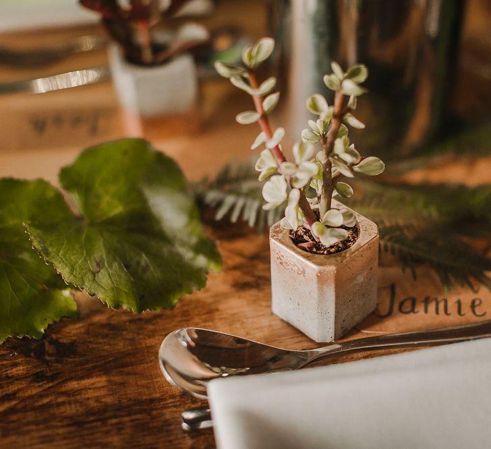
**Question:** real length of the succulent stem at (278, 152)? Measure in centimetres. Just the number.
**Answer:** 6.7

**Question:** Ignore everything else; how wide is the pine sprig at (237, 197)? Measure in centimetres. Just the number.
**Answer:** 3.6

**Question:** Find the distance between the pine sprig at (237, 197) and the camera. Measure in centimetres. Just the number.
**Answer:** 44.9

**Question:** Ignore everything else; how wide is the succulent stem at (278, 152)? Measure in centimetres. Just the number.
**Answer:** 0.3

**Question:** Does the large green leaf at (128, 229) surpass 10 cm in width? Write 1 for yes and 0 for no.
**Answer:** 0

**Question:** How much jaw opening does the green foliage at (303, 151) require? Measure in centimetres. Just the number.
**Answer:** 6.8

